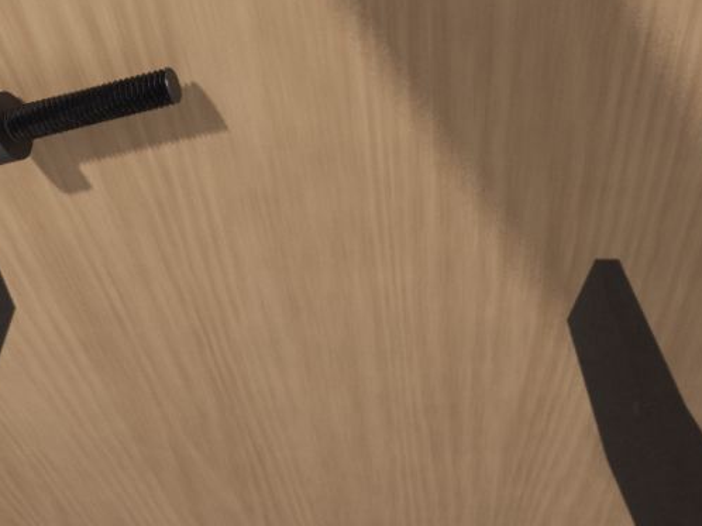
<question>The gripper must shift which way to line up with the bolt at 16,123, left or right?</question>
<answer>left</answer>
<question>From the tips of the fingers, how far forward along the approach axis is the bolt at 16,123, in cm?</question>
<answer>21.6</answer>
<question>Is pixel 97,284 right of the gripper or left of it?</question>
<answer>left</answer>
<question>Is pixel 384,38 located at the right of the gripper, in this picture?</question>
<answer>yes</answer>
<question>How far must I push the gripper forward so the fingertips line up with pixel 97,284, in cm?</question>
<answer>23.6</answer>
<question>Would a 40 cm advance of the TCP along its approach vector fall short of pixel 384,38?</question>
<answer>no</answer>
